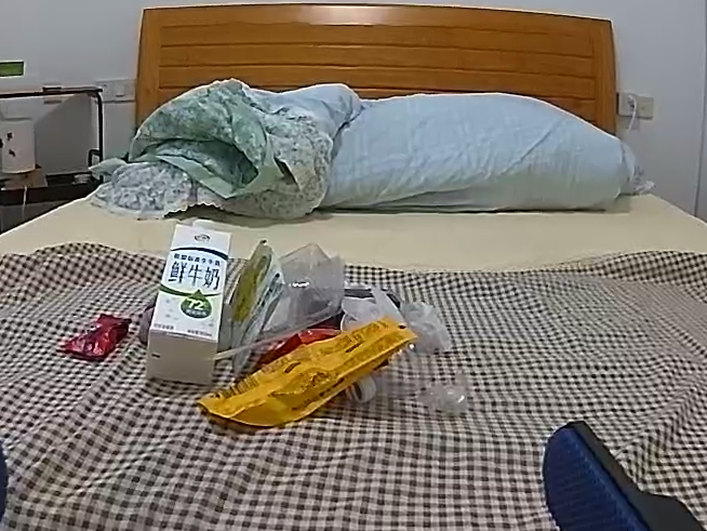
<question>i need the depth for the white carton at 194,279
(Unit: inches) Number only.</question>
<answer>28.6</answer>
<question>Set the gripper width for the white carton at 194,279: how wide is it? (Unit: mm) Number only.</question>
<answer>69</answer>
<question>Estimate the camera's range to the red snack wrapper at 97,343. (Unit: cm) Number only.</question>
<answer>77.4</answer>
